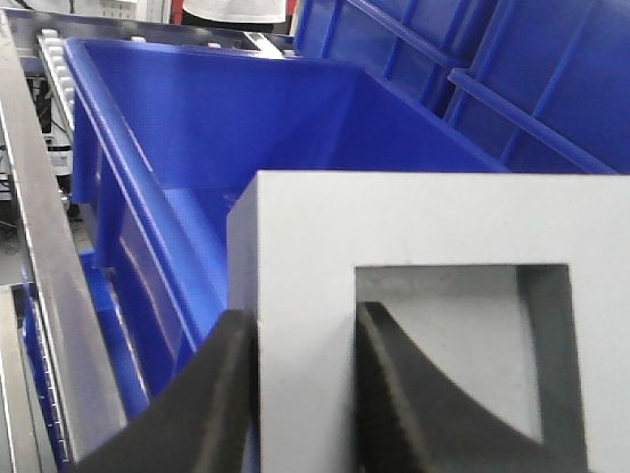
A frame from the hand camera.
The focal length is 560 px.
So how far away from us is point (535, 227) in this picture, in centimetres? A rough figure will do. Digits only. 13
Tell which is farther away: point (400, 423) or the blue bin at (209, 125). blue bin at (209, 125)
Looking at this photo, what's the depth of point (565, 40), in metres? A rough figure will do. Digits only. 0.64
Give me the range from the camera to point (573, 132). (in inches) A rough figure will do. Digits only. 25
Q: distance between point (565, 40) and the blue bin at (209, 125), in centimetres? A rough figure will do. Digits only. 41
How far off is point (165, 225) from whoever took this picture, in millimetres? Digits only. 327
